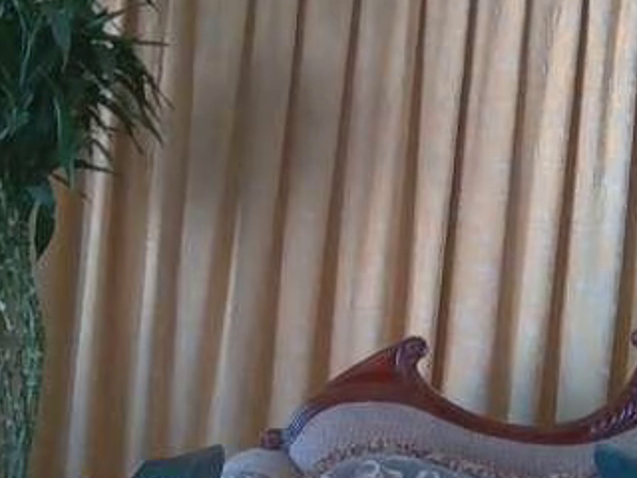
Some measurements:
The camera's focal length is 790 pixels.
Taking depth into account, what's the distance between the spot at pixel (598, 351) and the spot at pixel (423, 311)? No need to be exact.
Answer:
55 cm
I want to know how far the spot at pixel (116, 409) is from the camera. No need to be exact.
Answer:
254 cm
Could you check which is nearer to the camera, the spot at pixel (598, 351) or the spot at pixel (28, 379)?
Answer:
The spot at pixel (28, 379)
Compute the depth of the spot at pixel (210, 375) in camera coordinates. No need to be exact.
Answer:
254 cm
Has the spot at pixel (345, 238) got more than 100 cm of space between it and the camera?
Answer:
Yep
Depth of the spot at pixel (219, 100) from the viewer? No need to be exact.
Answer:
254 cm
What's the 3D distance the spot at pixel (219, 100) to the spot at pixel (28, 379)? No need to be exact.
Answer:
107 cm
